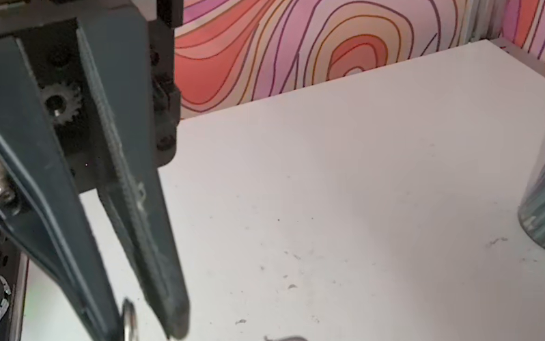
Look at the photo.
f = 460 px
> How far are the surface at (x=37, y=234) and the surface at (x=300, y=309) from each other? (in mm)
Looks like 399 millimetres.
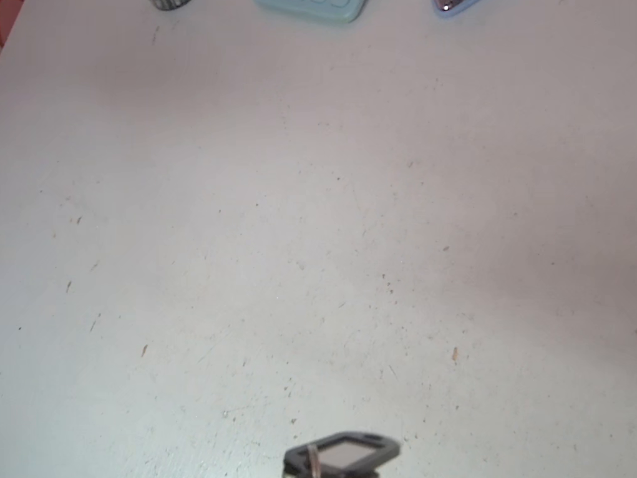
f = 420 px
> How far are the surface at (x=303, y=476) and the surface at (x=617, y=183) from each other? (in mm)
Looks like 250 millimetres.
